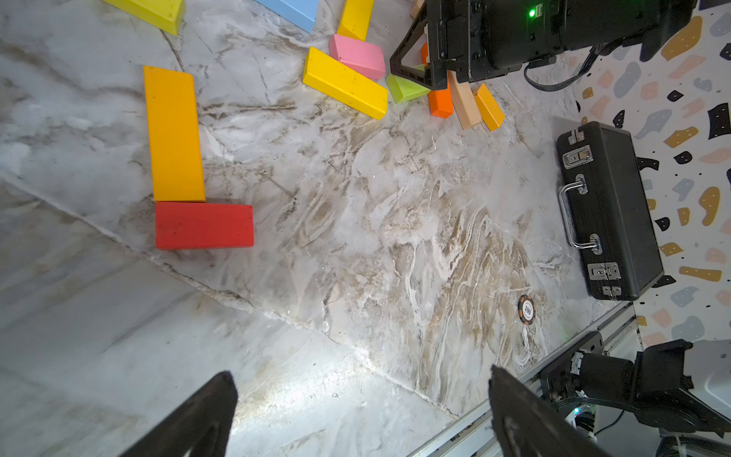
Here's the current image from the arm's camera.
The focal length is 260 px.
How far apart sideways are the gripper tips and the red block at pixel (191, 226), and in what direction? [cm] Left: 11.8cm
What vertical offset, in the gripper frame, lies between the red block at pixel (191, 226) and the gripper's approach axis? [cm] Up: 1.4cm
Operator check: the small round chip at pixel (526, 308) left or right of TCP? Right
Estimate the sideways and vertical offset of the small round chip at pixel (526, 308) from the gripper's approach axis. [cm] Right: 24.8cm; down: 17.3cm
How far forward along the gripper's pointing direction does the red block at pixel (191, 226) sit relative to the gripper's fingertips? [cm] 10.1cm
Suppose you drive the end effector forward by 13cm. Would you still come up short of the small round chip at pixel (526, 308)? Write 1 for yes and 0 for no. 1
